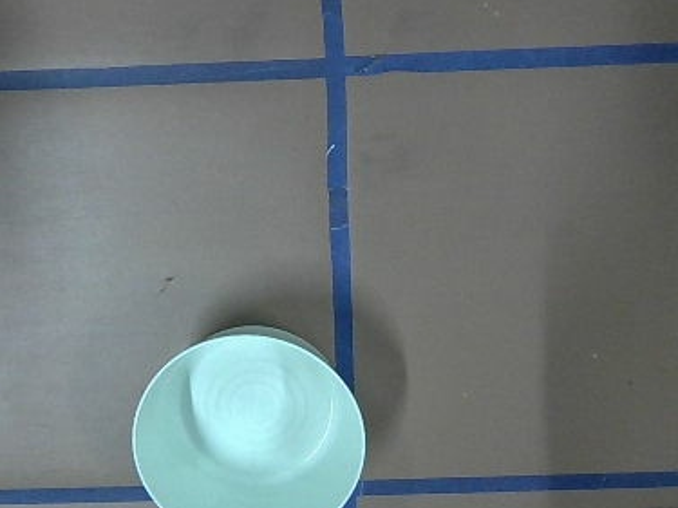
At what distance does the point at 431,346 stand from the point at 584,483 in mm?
122

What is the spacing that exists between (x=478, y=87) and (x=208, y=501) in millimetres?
262

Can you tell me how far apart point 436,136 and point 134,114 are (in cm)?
15.5

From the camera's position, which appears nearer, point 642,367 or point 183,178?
point 183,178

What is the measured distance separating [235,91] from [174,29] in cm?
4.3

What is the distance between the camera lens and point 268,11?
1.358ft

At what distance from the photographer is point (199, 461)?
1.547 ft

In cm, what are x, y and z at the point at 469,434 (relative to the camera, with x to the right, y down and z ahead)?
(7.3, 10.1, 47.6)

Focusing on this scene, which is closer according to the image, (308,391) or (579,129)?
(579,129)

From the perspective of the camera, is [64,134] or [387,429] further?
[387,429]

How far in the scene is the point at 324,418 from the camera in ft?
1.54

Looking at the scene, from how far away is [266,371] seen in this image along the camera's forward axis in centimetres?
46.4

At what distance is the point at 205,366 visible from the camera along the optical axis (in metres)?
0.46

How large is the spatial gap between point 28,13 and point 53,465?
9.87 inches

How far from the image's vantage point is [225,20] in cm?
41.5

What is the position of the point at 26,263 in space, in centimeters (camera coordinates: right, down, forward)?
(-16.8, 0.5, 44.9)

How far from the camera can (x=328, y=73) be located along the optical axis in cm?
42.2

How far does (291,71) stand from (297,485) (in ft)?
0.74

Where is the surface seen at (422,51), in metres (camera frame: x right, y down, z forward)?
(0.042, -0.101, 0.420)

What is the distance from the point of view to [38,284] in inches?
17.80

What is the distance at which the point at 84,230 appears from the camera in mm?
444
